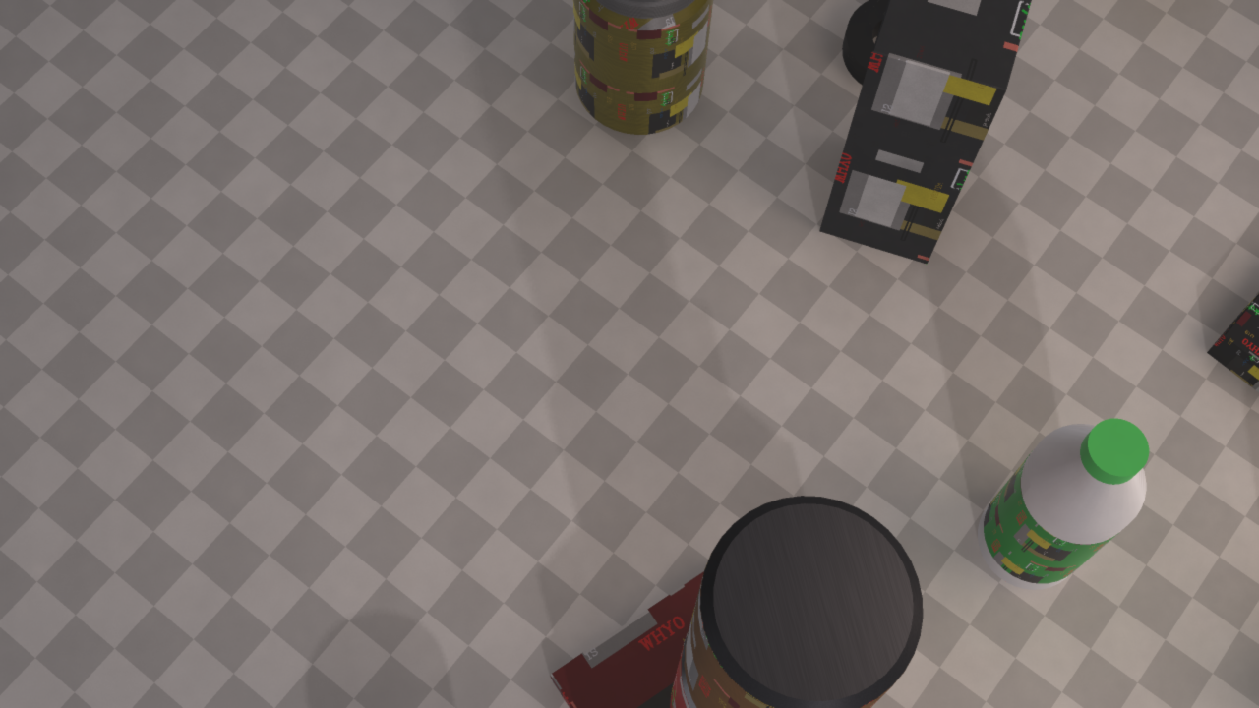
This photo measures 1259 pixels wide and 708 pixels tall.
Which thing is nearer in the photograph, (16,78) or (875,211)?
(875,211)

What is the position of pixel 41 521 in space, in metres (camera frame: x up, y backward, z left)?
(-0.098, -0.896, 0.343)

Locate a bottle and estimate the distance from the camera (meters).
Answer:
(1064, 502), 0.778 meters

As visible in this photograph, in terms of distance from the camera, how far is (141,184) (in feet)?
3.220

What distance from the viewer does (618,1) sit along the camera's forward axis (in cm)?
87.2

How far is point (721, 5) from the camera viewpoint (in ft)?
3.419

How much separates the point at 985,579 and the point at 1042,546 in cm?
8.0

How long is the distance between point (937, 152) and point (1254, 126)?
0.293 m

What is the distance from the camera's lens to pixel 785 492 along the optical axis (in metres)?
0.912

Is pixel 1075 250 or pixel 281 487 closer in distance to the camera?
pixel 281 487

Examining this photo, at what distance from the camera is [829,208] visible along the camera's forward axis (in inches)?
37.29

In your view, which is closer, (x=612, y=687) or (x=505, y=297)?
(x=612, y=687)

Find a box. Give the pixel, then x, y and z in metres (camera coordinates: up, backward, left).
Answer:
(922, 120), at (0.126, -0.829, -0.158)

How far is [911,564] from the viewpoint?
1.683 ft

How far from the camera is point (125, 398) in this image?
0.926m

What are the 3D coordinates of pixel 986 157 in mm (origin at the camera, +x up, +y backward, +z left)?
(128, -1001, -233)

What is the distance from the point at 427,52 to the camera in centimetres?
102.3

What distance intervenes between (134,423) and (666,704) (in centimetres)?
36.0

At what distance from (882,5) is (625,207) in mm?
224
